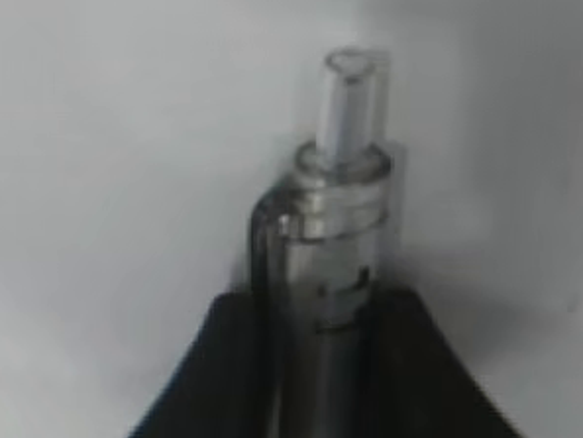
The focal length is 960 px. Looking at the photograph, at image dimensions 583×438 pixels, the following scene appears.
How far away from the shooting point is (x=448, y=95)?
0.334 feet

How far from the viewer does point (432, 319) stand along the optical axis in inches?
4.58

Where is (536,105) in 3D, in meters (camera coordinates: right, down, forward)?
(0.026, -0.012, 0.101)

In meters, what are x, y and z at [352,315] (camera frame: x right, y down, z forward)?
(0.007, 0.011, 0.110)

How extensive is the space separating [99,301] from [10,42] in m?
0.034

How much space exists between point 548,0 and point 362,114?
22 mm

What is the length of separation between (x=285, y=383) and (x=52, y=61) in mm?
45

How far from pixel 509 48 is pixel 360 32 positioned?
0.051 feet

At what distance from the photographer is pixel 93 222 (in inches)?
4.53

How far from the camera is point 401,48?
0.100m

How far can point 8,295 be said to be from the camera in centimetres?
12.2

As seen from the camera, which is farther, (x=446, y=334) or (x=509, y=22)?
(x=446, y=334)

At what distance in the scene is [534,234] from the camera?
108mm

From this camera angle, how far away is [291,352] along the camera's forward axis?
111mm

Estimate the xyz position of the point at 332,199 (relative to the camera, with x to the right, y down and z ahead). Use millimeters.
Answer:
(4, -2, 103)

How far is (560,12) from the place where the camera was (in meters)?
0.096

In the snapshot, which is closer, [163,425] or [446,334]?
[163,425]

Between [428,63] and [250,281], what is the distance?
0.034 metres

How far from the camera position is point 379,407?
3.97 inches
